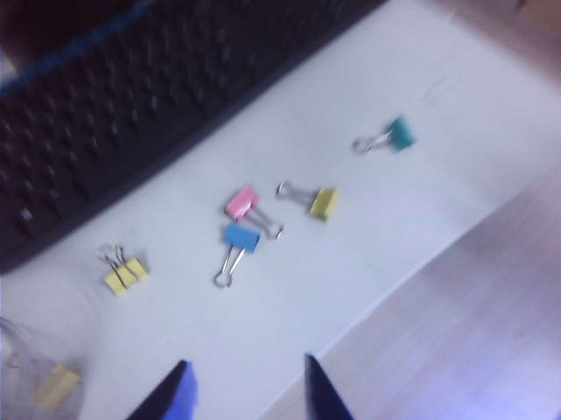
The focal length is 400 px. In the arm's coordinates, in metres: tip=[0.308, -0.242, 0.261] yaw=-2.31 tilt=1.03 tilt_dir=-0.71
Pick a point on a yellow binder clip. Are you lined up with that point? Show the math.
Yellow binder clip: pixel (127, 271)
Going straight down, the gripper lands at: (282, 414)
Error right in the picture: about -0.117 m
Error up in the picture: about 0.090 m
Picture right, in the arm's axes = (cos(yaw), sin(yaw)) = (cos(-2.31), sin(-2.31)) = (-0.674, -0.739)
Picture up, in the arm's axes = (-sin(yaw), cos(yaw)) = (0.739, -0.674)
Move = error right * picture right + error up * picture up = -0.117 * (-0.674, -0.739) + 0.090 * (0.739, -0.674) = (0.145, 0.026) m
Goal = tip + move = (0.308, -0.242) + (0.145, 0.026) = (0.453, -0.216) m
Length of the move = sqrt(0.145^2 + 0.026^2) = 0.147 m
Lined up (within 0.02 m)? 0.147 >= 0.02, so no
